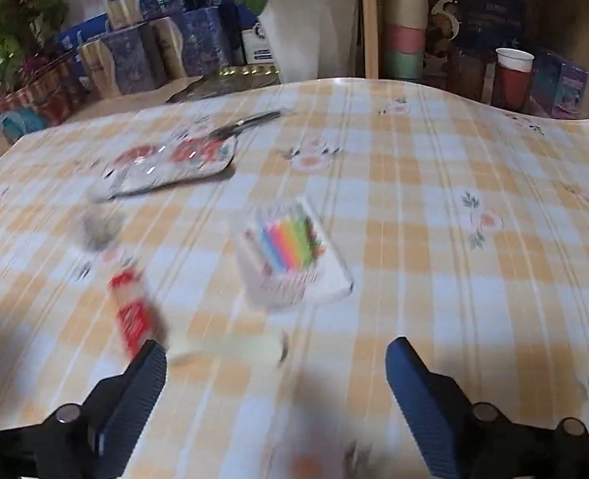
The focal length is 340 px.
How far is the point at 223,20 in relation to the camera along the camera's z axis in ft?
2.018

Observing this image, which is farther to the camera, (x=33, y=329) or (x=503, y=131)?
(x=503, y=131)

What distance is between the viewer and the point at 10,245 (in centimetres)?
29.2

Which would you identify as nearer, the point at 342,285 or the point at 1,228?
the point at 342,285

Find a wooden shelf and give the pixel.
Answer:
[574,20]

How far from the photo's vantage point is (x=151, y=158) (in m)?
0.363

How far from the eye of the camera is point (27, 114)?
0.593 meters

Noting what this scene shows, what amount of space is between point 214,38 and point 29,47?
67.2 cm

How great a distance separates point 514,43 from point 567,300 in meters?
0.642

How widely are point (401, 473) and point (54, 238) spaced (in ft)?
1.184

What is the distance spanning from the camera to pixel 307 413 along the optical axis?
0.164 metres

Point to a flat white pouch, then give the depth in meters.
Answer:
(172, 166), 0.344 meters

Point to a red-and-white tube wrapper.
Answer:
[134, 308]

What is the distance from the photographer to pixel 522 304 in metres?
0.195

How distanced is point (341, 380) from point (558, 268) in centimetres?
19.7

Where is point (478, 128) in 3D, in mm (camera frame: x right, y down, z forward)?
(233, -142, 371)

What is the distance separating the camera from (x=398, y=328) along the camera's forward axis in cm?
19.6

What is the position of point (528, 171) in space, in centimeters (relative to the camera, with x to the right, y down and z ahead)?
(25.6, -7.6, 30.5)

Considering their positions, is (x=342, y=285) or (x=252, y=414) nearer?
(x=252, y=414)

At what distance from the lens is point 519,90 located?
0.419 m
